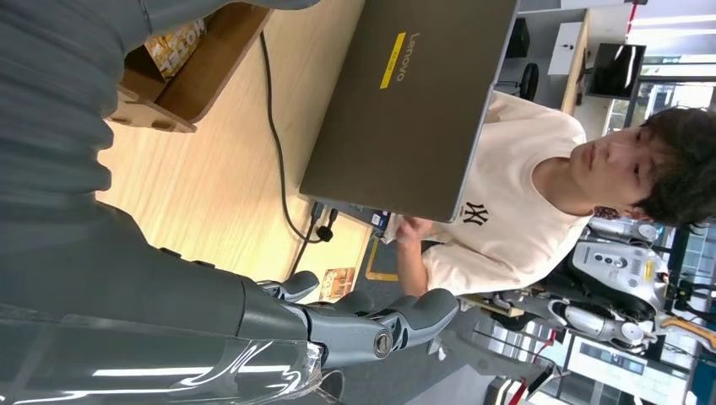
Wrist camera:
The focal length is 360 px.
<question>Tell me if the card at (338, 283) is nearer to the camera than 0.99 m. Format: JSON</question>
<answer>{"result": true}</answer>
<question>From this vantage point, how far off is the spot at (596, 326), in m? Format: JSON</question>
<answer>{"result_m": 1.590}</answer>
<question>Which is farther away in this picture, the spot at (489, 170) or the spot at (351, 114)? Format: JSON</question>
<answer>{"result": "spot at (489, 170)"}</answer>
